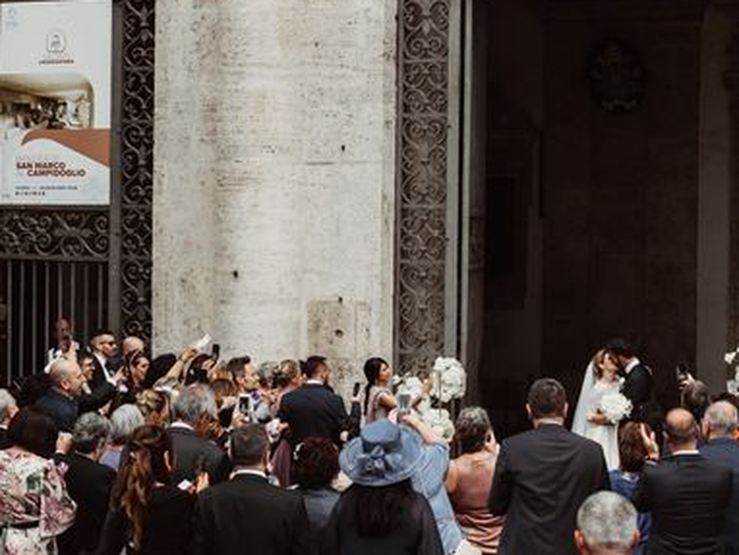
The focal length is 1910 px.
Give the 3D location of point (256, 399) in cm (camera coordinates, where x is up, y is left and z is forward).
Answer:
(-79, 73, 1250)

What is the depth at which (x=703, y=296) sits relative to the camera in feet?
72.1

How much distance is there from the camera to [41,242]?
16897mm

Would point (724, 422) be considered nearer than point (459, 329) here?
Yes

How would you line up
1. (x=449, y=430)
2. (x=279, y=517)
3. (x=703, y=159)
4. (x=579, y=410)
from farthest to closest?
(x=703, y=159)
(x=579, y=410)
(x=449, y=430)
(x=279, y=517)

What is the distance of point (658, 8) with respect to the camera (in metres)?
22.2

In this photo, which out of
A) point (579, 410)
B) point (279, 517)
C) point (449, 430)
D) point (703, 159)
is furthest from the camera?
point (703, 159)

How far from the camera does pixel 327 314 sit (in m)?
15.4

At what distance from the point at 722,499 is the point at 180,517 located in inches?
96.6

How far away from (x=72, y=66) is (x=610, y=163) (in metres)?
8.11

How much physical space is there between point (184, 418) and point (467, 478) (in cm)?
153

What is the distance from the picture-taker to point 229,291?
15.1 meters

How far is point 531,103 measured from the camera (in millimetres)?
22773

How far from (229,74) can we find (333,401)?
12.9ft

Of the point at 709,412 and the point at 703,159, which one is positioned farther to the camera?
the point at 703,159

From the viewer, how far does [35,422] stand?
9.28m

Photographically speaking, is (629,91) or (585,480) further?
(629,91)

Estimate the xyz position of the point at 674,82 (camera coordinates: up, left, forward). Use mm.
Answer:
(2291, -3574, 22291)

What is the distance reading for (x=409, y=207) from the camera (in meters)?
15.4

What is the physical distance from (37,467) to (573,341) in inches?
552

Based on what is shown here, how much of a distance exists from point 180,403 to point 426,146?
20.0ft

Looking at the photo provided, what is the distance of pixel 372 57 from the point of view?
15.2 metres

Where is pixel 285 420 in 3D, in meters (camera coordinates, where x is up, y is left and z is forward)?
(-0.89, 0.52, 11.95)
